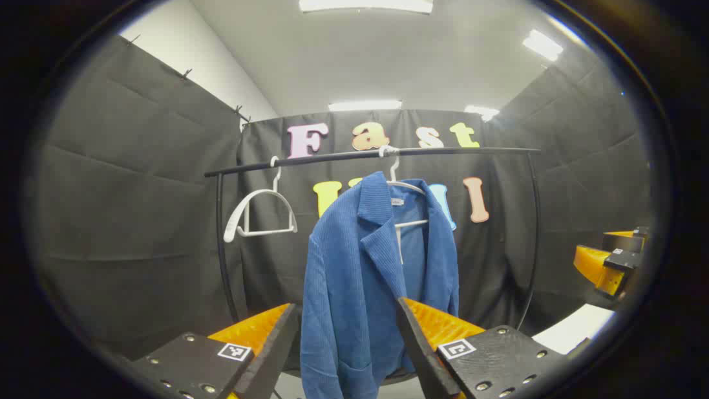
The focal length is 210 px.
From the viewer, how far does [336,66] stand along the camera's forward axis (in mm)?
2110

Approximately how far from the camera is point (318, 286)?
289 mm

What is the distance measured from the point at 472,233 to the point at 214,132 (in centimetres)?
164.4

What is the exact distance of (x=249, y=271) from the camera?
967mm

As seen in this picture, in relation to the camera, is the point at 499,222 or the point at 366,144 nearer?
the point at 499,222

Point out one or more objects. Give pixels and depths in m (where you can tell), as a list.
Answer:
- black rail (371, 154): 0.461 m
- empty white hanger (258, 212)
- blue corduroy jacket (349, 268): 0.313 m

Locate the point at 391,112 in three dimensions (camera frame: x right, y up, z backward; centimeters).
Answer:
(27.0, 67.9, -130.6)

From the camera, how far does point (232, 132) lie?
120.3 centimetres

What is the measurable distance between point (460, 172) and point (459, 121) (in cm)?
43.7

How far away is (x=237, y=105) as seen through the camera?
132.1cm

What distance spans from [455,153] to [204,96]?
144.0cm

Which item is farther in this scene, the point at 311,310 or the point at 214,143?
the point at 214,143

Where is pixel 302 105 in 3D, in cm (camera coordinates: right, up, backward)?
(-81.0, 170.4, -291.5)

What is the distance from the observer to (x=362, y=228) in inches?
13.93

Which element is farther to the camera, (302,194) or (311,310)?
(302,194)

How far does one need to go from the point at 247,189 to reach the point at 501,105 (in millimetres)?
3608

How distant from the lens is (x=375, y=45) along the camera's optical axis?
5.655 feet

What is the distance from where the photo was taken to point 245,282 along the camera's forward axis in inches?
37.60
